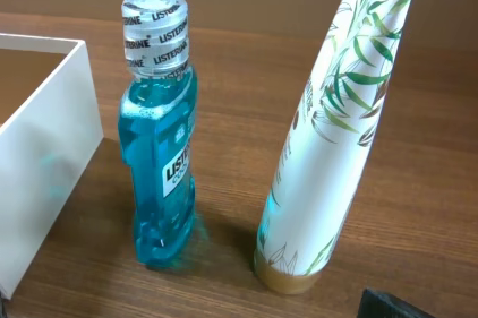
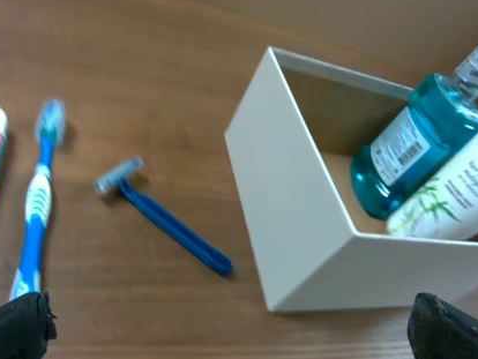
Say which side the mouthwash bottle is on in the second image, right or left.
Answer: Right
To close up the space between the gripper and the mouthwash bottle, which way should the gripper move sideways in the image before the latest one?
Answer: Left
